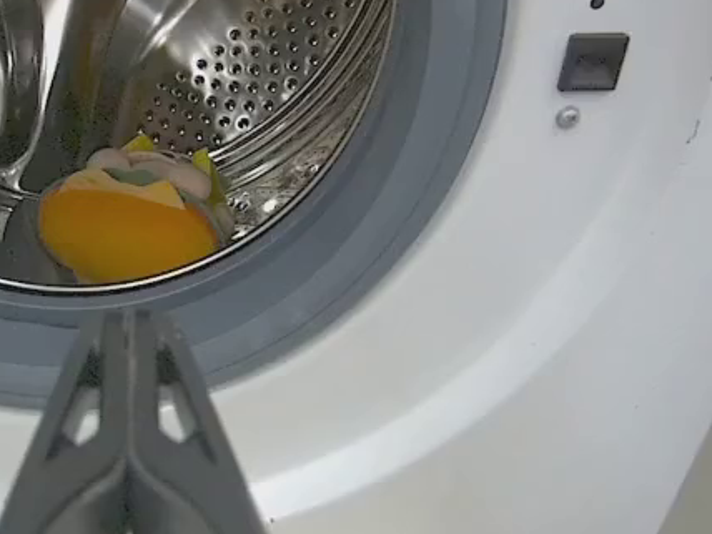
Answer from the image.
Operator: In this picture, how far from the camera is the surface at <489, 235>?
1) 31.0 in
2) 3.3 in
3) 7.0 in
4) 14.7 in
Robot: 4) 14.7 in
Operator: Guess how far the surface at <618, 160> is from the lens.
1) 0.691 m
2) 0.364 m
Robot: 2) 0.364 m
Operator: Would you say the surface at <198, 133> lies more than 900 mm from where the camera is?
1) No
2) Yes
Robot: 1) No
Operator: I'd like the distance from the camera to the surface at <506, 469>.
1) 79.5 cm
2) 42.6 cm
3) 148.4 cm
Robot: 2) 42.6 cm
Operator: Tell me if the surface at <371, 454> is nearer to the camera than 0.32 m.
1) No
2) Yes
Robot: 1) No
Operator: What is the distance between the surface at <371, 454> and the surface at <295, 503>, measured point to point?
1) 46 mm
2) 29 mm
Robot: 1) 46 mm
